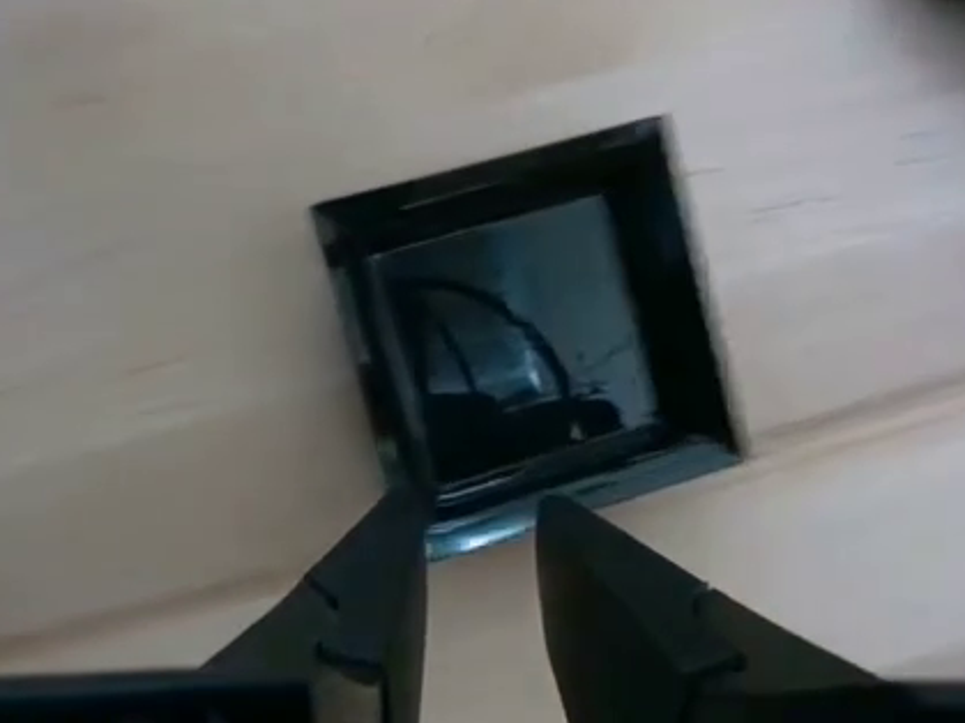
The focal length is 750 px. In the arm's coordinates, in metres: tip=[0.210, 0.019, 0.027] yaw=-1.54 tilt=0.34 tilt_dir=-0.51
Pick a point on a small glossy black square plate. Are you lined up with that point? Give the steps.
Small glossy black square plate: pixel (528, 332)
Where the gripper would land: (451, 491)
Gap right in the picture ≈ 0.015 m
Gap up in the picture ≈ 0.029 m
Picture right, in the arm's axes = (cos(yaw), sin(yaw)) = (cos(-1.54), sin(-1.54)) = (0.031, -1.000)
Picture up, in the arm's axes = (-sin(yaw), cos(yaw)) = (1.000, 0.031)
Move = gap right · picture right + gap up · picture up = 0.015 · (0.031, -1.000) + 0.029 · (1.000, 0.031) = (0.029, -0.014) m
Target = tip + move = (0.210, 0.019) + (0.029, -0.014) = (0.239, 0.005) m
Distance to move = √(0.029² + (-0.014)²) = 0.032 m
Lined up (within 0.02 m)? 0.032 ≥ 0.02, so no
